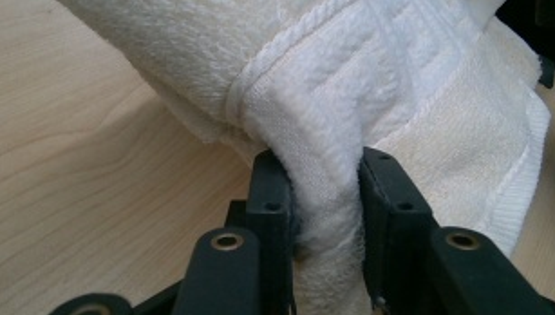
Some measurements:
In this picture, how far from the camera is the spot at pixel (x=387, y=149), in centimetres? Approx. 11.4 cm
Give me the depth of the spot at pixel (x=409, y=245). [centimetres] Approx. 7.6 cm
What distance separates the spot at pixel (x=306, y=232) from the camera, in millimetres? Approx. 92 mm
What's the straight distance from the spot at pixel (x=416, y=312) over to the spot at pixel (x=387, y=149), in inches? Approx. 1.9 in
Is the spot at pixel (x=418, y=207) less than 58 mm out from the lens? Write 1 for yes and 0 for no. 0
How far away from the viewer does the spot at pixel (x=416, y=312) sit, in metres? Approx. 0.081 m
